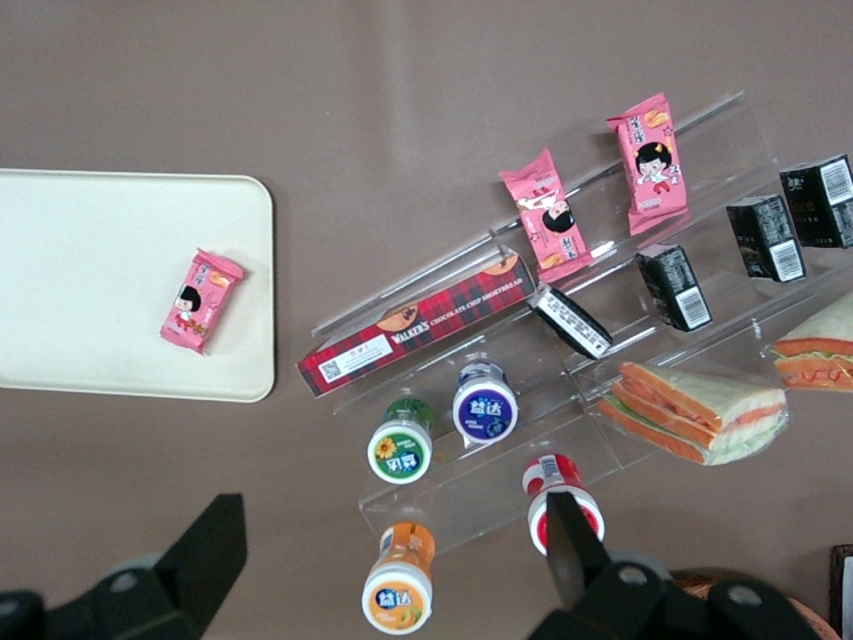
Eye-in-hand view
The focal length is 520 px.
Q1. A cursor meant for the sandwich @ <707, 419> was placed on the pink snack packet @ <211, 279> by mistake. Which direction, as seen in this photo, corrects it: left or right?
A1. right

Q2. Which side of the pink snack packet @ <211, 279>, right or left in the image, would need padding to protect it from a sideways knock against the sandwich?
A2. right

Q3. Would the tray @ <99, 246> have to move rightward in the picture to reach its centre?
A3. yes

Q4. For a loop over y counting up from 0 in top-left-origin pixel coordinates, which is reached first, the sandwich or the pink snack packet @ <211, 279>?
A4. the pink snack packet

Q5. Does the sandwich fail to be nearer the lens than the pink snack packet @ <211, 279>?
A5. no

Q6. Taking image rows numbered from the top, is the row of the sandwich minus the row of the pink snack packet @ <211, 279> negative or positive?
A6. positive

